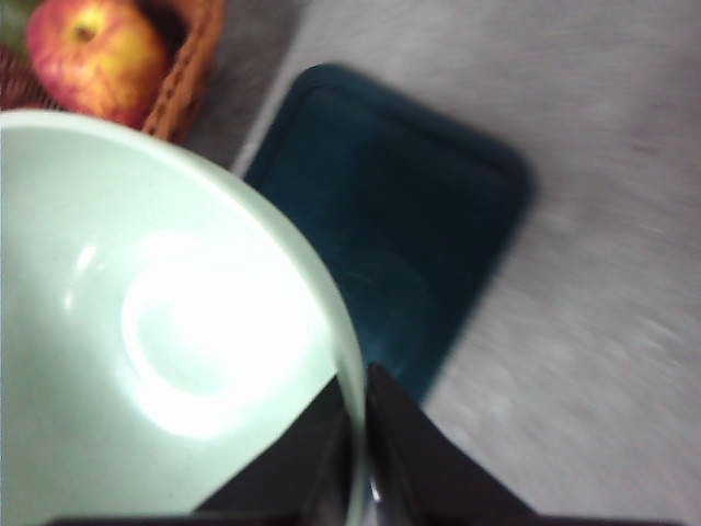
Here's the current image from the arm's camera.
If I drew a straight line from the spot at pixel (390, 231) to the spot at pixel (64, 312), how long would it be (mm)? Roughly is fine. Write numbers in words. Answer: One hundred eighty millimetres.
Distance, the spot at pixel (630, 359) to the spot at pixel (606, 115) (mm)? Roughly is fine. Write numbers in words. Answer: One hundred thirty-seven millimetres.
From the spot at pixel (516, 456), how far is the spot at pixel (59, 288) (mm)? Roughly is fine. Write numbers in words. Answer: Two hundred forty-two millimetres.
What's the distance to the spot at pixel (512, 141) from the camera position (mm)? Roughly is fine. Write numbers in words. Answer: Two hundred eighty-eight millimetres.
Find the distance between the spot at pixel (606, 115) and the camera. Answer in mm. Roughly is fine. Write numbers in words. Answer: Two hundred eighty-one millimetres.
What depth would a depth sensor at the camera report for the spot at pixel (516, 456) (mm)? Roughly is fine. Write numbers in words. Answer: Two hundred seventy-nine millimetres.
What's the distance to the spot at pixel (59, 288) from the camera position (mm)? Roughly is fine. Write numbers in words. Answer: One hundred fifty-five millimetres.
